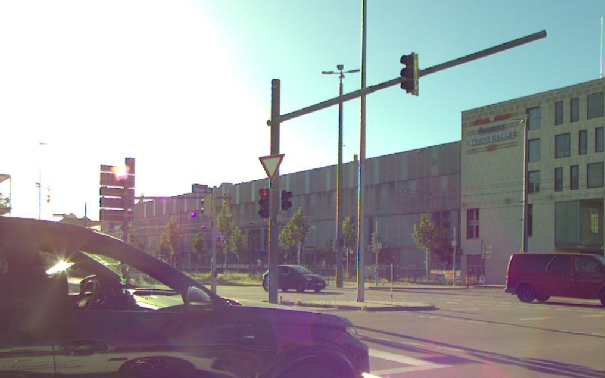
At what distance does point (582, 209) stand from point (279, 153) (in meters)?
59.2

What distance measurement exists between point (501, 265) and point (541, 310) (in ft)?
24.2

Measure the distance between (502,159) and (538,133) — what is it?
4794 mm

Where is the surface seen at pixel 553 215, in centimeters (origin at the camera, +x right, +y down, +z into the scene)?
(2730, 305, 6754)

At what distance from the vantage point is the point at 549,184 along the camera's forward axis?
68309mm

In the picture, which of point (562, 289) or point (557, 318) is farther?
point (562, 289)

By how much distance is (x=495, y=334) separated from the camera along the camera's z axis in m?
11.6

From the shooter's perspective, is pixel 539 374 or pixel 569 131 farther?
pixel 569 131

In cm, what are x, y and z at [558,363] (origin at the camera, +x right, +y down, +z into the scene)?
(359, 238, 845)

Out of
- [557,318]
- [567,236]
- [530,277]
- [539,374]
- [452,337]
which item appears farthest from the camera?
[567,236]

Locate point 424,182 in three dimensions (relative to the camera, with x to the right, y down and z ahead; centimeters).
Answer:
(1605, -66, 8097)

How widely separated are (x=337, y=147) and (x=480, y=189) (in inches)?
1502

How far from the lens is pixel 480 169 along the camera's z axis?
74744 millimetres

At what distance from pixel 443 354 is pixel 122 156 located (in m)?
27.3

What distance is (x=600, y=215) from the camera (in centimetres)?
6390

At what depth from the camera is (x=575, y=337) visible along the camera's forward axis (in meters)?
11.5

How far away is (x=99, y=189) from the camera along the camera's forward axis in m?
31.7

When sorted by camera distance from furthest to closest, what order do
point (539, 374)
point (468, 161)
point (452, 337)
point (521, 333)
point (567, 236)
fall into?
point (468, 161) > point (567, 236) > point (521, 333) > point (452, 337) > point (539, 374)

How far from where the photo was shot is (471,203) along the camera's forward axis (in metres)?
75.6

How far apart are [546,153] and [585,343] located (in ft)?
205

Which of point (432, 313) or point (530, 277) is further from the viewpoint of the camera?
point (530, 277)

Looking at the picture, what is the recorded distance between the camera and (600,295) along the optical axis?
894 inches

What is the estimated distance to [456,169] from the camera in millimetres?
77788
